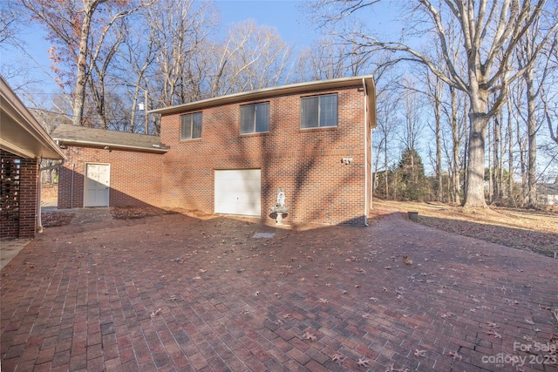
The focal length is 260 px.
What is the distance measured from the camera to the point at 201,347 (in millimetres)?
2369

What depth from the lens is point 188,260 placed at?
5129 mm

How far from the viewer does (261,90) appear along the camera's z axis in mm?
10609

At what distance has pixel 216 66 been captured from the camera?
81.5 feet

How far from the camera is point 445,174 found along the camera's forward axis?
88.4ft

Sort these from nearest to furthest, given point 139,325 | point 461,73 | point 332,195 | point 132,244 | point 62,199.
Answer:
1. point 139,325
2. point 132,244
3. point 332,195
4. point 62,199
5. point 461,73

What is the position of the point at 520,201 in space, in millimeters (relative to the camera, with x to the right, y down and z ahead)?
(17480, 1134, 18812)

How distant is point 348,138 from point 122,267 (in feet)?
26.2

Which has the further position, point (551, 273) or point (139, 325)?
point (551, 273)

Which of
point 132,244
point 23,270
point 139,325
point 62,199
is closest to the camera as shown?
point 139,325

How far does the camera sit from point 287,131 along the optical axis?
1057 cm

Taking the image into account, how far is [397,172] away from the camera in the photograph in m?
26.0

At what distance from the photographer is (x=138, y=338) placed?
247cm

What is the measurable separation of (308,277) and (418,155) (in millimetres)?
27212

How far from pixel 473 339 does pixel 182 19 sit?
88.3ft

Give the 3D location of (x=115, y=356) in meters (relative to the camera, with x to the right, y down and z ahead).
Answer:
(-1.39, 1.46, 2.22)

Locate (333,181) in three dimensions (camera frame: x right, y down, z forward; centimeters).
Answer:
(204, -16, 975)

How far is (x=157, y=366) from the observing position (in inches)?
83.0

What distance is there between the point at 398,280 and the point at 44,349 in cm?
440

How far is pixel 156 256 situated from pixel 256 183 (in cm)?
634

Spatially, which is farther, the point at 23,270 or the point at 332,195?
the point at 332,195

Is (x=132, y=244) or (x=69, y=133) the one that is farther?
(x=69, y=133)

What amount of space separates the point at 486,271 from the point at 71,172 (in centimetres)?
1509
